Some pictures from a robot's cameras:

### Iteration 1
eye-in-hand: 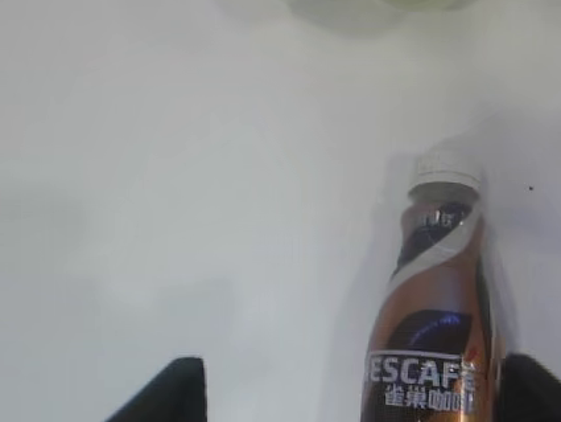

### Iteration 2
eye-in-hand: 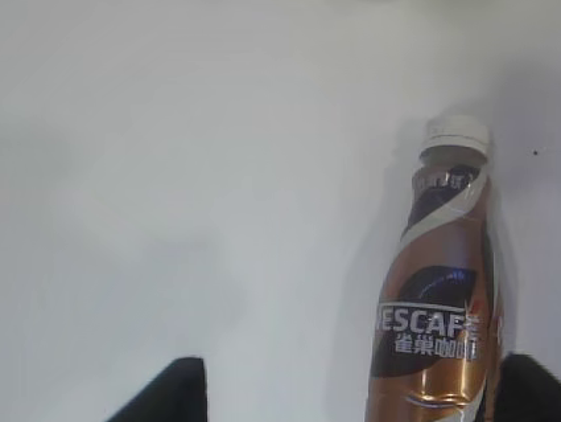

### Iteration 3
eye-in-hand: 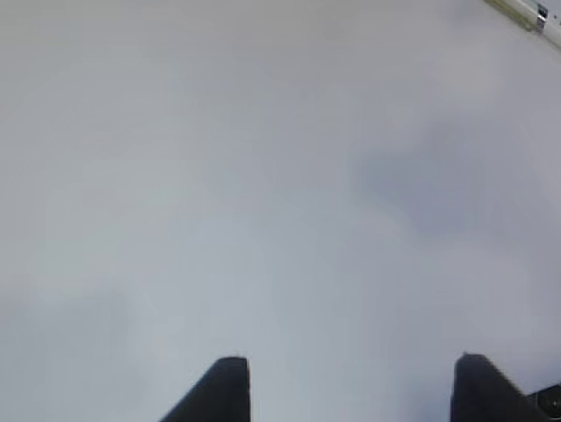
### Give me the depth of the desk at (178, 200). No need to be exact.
355 mm

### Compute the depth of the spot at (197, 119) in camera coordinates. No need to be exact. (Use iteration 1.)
362 mm

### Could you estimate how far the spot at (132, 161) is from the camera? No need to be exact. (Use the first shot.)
364 mm

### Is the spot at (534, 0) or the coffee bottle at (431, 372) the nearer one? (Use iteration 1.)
the coffee bottle at (431, 372)

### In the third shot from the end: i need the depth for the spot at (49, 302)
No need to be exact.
352 mm

